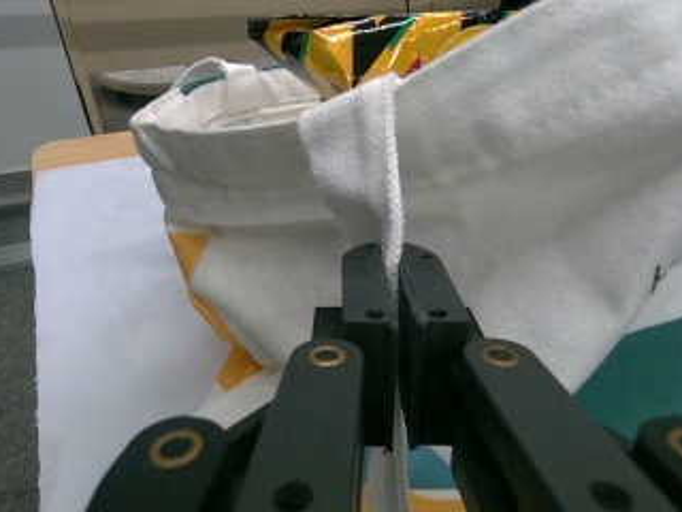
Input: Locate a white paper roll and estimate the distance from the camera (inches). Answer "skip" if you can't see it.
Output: skip
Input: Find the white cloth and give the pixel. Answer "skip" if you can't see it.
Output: (382, 161)
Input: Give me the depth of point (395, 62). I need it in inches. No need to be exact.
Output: That's 7 inches.
